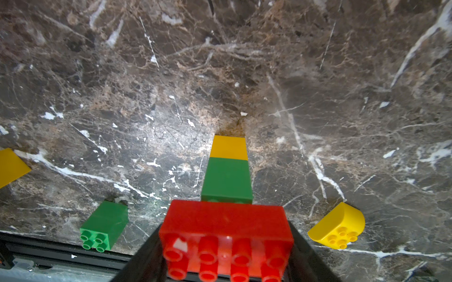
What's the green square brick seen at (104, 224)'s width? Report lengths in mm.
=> 42 millimetres
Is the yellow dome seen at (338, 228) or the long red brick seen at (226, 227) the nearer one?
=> the long red brick
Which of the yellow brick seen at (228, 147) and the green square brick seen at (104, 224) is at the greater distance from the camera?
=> the green square brick
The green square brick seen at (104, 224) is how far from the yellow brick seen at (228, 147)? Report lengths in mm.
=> 176 millimetres
